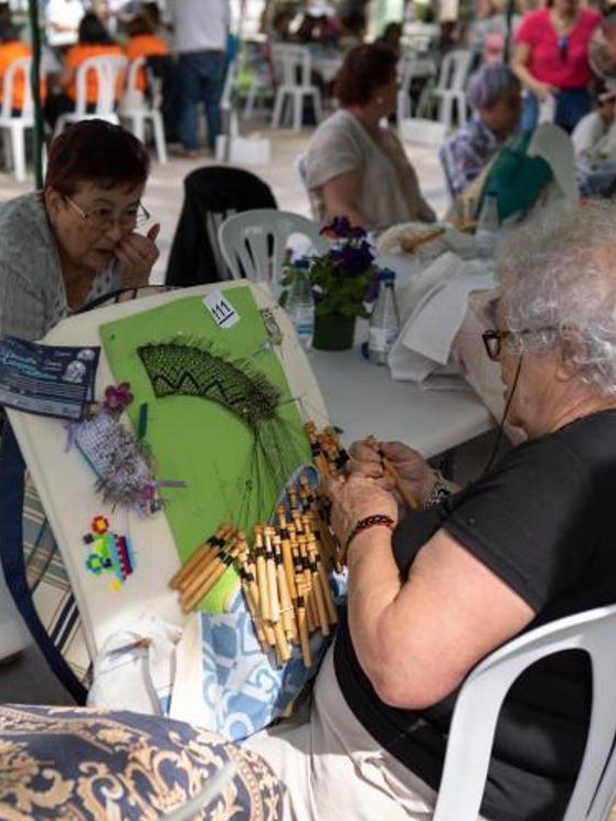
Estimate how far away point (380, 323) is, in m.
2.844
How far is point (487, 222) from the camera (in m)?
3.921
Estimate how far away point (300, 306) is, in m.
2.934
